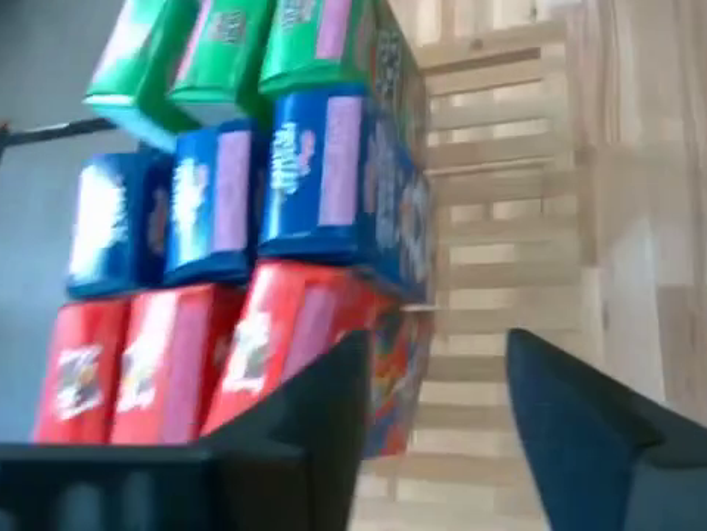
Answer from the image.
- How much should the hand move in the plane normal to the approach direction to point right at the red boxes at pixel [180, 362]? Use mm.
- 92 mm left, 37 mm down.
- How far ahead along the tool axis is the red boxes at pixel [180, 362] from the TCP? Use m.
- Approximately 0.057 m.
